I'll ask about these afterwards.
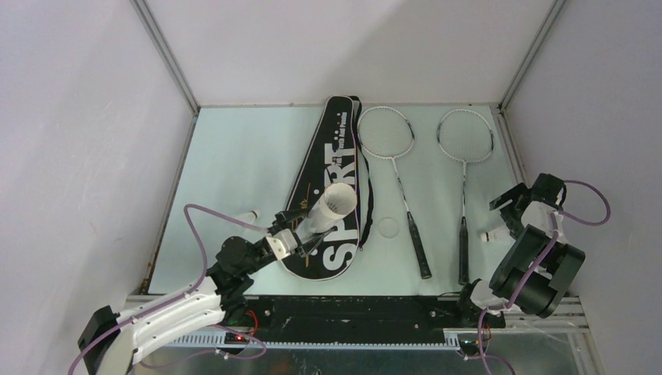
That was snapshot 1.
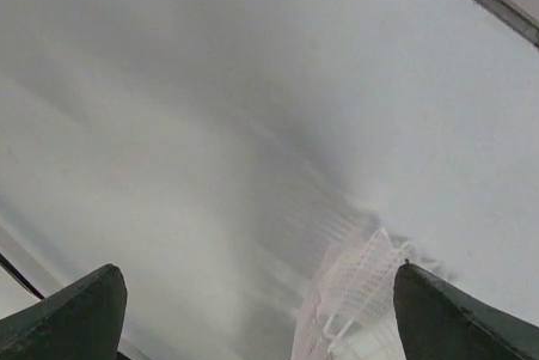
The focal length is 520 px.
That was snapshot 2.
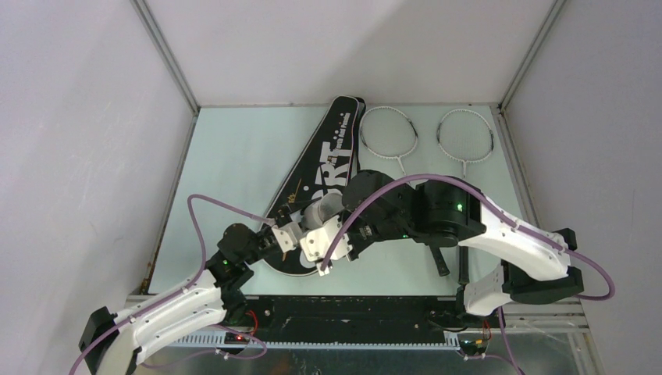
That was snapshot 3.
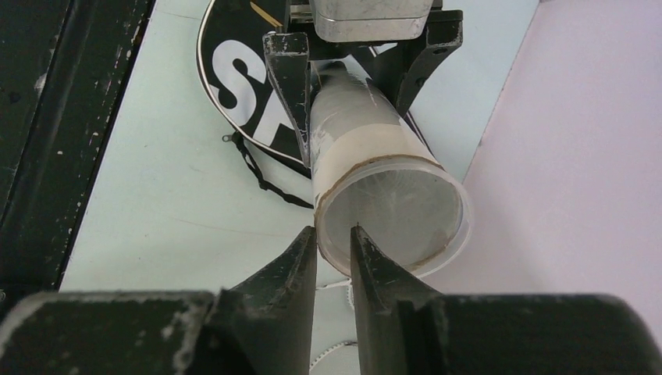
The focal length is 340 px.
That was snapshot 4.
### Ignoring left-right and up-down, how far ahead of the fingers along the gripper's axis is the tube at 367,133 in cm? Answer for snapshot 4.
Roughly 3.1 centimeters.

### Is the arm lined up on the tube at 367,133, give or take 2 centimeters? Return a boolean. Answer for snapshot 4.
False

